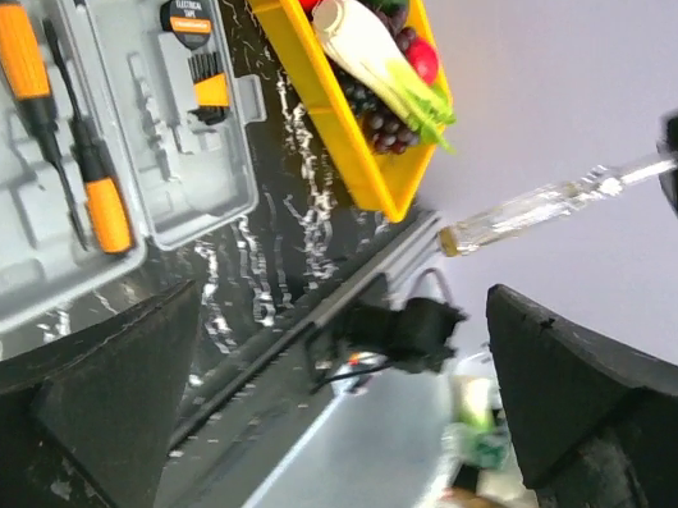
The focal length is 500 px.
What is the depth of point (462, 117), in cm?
81.4
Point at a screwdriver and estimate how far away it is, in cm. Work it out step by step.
Pixel: (9, 26)
Opposite edges: (1, 2), (83, 247)
Apparent size = sqrt((83 - 1)**2 + (247 - 2)**2) = 258 px
Real size ~ 15.9 cm
Distance = focal length * real size / apparent size = 500 * 15.9 / 258 = 30.8 cm
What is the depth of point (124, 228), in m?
0.366
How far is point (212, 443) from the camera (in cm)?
48.3
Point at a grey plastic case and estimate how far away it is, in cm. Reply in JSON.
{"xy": [13, 260], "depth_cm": 31.5}
